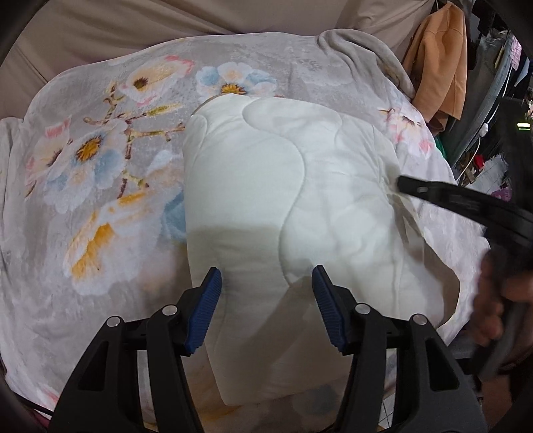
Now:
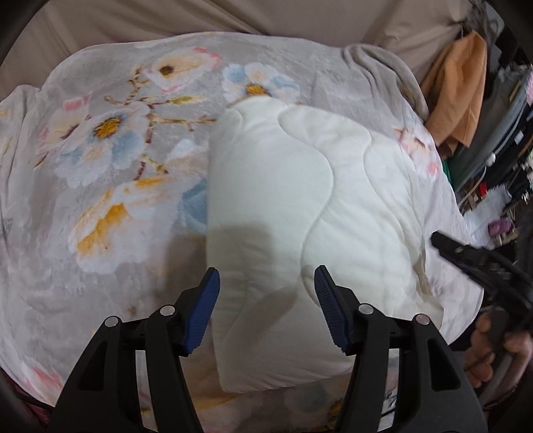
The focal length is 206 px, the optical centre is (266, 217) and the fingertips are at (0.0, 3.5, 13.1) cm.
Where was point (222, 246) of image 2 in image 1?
[200, 251]
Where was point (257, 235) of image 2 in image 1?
[231, 233]
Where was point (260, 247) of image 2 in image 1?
[235, 246]
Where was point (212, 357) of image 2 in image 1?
[210, 369]
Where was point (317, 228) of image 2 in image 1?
[292, 218]
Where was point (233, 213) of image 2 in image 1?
[205, 215]
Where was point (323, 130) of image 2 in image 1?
[289, 118]
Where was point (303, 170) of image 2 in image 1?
[273, 164]
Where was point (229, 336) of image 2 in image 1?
[218, 346]
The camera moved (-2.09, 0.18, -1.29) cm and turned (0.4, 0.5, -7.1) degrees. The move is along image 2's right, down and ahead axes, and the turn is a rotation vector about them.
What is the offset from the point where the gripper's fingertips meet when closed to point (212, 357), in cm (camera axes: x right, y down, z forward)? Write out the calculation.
Match in image 1: (210, 369)
Lens distortion: too large to triangulate
Depth by eye ≈ 18.6 cm
Right of the camera ≈ -6.0 cm
Down from the camera ≈ 15.6 cm
Offset = (right, down, depth) - fingertips = (-6.0, 15.6, 18.6) - (0.0, 3.5, 13.1) = (-6.0, 12.1, 5.5) cm
Is that point where the fingertips would close? no
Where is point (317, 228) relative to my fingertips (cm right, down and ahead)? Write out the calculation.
Match in image 1: (292, 218)
Lens distortion: small
With the camera's turn undone = (292, 218) rotated by (-0.4, -0.5, 7.1) degrees = (290, 223)
Parallax in x = 290 - 317 = -27 px
Pixels from centre = 290 - 266 = 24 px
Depth = (focal length · move right - pixels from centre · move ahead) / parallax = (206 · (-2.09) - 24 · (-1.29)) / (-27) = (-430.54 - (-30.96)) / (-27) = -399.58 / (-27) = 14.8 cm
Right of the camera = (x - centre x) · depth / focal length = (317 - 266) · 14.8 / 206 = 3.7 cm
Down from the camera = (y - centre y) · depth / focal length = (228 - 217) · 14.8 / 206 = 0.8 cm
Offset = (right, down, depth) - fingertips = (3.7, 0.8, 14.8) - (0.0, 3.5, 13.1) = (3.7, -2.7, 1.7) cm
Is that point where the fingertips would close? no
